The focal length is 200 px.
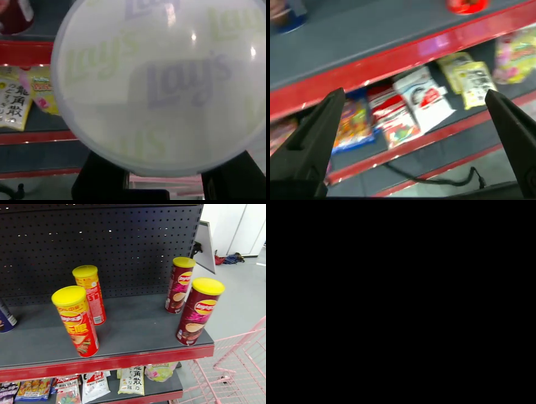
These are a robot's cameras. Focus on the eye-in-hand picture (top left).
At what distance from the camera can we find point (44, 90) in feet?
1.985

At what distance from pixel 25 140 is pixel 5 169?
1.445 ft

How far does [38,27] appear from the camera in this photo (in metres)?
0.315

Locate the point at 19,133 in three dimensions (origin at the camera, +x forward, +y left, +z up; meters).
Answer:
(0.663, 0.366, -0.109)

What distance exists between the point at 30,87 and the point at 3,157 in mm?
610

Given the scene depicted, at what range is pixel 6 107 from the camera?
66.6 cm

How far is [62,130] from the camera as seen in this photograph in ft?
2.244

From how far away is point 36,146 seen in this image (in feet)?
3.393

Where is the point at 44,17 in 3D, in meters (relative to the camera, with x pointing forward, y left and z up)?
(0.324, 0.139, 0.130)

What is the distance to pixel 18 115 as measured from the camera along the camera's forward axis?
2.182 feet

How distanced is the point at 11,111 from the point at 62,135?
0.173 meters

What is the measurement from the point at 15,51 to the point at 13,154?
88.5 centimetres

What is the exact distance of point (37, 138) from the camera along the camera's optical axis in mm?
690

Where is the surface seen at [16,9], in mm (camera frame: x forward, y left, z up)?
(273, 152, 119)

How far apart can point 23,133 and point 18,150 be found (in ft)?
1.456

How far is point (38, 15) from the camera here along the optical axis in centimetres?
32.2

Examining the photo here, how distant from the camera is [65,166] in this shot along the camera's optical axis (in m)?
1.020
